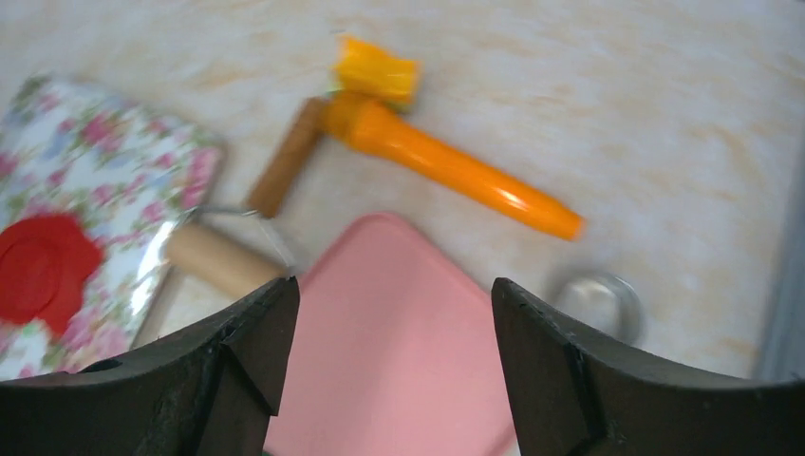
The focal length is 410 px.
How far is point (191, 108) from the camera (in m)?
0.396
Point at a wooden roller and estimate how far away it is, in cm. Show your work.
Location: (208, 256)
Endpoints: (210, 284), (234, 242)
Apparent size = sqrt((234 - 210)^2 + (284 - 242)^2) = 48 px
True size ≈ 3.9 cm
Distance = focal length * true size / apparent size = 410 * 3.9 / 48 = 33.3 cm
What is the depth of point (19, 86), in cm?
40.7
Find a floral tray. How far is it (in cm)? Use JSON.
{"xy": [107, 161], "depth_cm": 38.7}
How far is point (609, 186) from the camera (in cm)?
36.8
